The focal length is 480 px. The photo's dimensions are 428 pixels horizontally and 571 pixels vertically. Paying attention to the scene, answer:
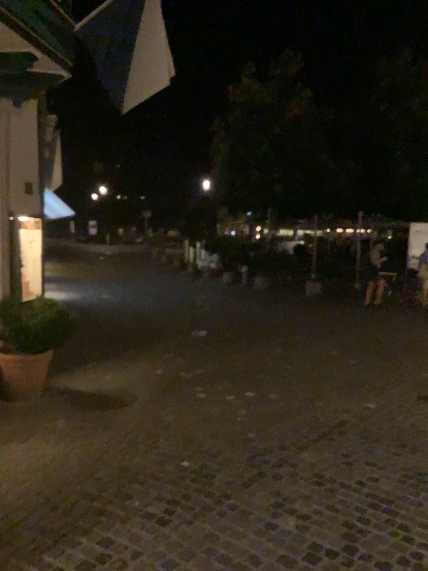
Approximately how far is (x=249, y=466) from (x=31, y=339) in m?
2.47

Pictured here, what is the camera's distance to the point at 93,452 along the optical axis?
3.66m

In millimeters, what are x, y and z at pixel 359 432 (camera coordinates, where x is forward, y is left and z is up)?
(4188, -1269, -1335)

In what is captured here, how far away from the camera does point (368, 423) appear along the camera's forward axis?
173 inches

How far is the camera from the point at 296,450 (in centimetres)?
379

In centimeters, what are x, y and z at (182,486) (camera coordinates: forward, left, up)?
(317, 20, -136)

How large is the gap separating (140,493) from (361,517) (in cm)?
137

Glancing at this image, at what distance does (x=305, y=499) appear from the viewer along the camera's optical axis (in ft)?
10.0

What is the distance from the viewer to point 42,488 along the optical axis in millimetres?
3113

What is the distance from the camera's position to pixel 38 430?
4.05 m

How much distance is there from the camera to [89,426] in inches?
165

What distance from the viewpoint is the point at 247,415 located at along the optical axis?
4543 mm

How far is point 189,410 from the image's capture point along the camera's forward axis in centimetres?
464

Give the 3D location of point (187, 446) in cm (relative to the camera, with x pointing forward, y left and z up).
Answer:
(381, 20, -132)
